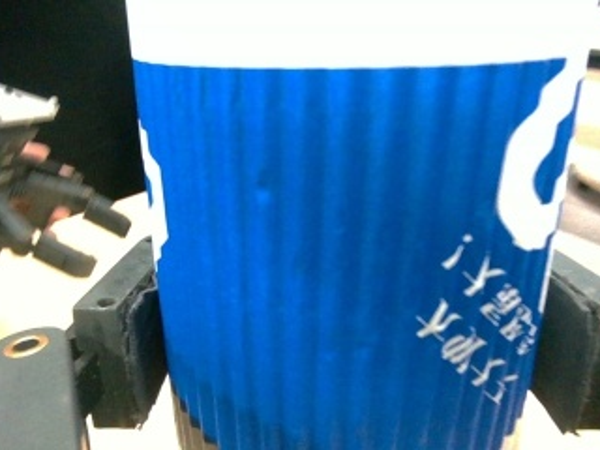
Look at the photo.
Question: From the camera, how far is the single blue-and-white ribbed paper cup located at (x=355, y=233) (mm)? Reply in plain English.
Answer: The distance between the lens and the single blue-and-white ribbed paper cup located at (x=355, y=233) is 47mm.

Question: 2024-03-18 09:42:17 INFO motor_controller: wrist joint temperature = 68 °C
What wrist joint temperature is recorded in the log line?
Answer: The recorded wrist joint temperature is 68 °C.

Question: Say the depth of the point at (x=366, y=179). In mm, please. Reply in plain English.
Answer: The point at (x=366, y=179) has a depth from the camera of 45mm.

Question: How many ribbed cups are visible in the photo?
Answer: One ribbed cup.

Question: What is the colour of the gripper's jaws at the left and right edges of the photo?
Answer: The gripper's jaws are black.

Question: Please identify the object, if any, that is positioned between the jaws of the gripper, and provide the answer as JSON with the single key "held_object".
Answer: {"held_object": "ribbed paper cup"}

